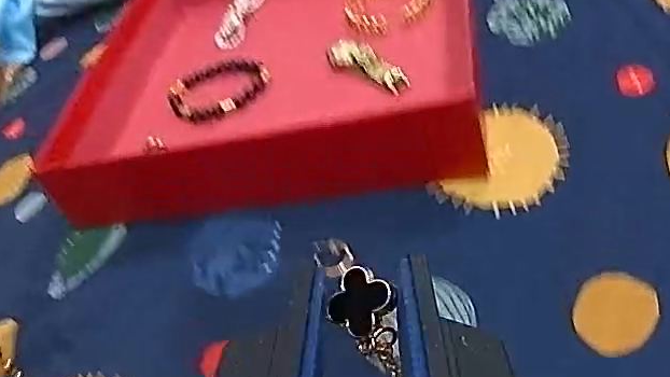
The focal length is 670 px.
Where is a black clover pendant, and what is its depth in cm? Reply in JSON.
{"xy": [366, 301], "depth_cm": 12.5}
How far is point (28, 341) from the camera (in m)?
0.309
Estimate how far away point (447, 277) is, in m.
0.276
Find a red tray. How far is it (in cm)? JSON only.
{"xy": [253, 185], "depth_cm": 32.4}
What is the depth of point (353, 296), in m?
0.124
